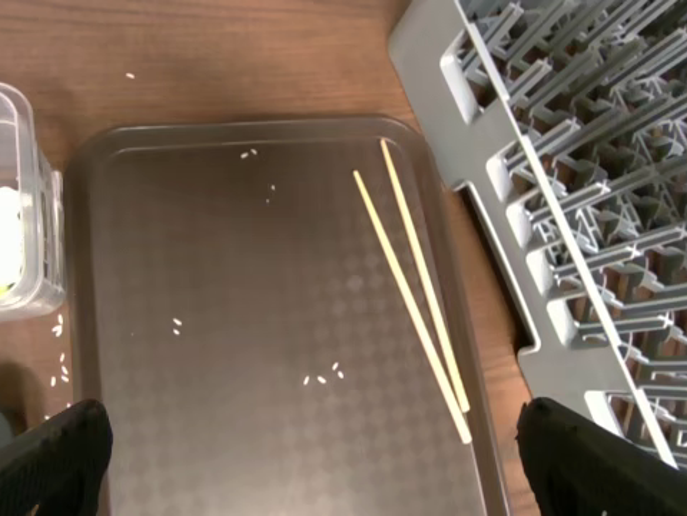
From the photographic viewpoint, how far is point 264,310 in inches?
13.96

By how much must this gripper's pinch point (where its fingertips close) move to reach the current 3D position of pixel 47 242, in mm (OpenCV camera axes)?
(-174, -43, 177)

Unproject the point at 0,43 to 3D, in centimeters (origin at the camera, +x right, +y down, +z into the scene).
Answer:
(-27.2, -17.0, 35.1)

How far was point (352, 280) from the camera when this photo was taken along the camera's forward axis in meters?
0.379

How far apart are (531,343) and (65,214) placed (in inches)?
14.85

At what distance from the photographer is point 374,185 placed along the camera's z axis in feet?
1.324

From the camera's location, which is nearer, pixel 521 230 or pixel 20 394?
pixel 20 394

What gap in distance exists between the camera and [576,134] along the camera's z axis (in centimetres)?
45.5

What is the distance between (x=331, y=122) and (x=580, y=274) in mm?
229

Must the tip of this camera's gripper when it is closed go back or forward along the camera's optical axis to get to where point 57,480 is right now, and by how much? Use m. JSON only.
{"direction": "back", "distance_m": 0.021}

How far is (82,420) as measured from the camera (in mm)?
82

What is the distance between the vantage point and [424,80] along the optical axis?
410 millimetres

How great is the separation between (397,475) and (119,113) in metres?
0.356

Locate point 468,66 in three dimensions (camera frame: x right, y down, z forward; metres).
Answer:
(0.098, -0.151, 0.373)

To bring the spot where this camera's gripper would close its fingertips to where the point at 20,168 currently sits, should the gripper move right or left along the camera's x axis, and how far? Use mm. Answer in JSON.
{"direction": "left", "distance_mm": 174}

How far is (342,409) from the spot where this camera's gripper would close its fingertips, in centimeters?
27.0

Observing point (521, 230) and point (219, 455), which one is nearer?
point (219, 455)

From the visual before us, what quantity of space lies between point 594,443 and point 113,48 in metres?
0.430

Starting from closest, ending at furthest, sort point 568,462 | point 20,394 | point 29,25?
1. point 568,462
2. point 20,394
3. point 29,25

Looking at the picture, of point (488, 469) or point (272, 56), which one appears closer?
point (488, 469)

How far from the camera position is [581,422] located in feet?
0.269

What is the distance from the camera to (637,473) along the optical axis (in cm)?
6.7

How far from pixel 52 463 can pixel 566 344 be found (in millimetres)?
354

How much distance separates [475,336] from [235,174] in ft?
0.793

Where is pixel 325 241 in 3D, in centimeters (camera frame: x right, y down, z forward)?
(-1.5, -1.3, 38.1)

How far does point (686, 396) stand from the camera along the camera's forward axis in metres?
0.346

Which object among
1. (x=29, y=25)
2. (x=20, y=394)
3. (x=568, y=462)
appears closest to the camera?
(x=568, y=462)
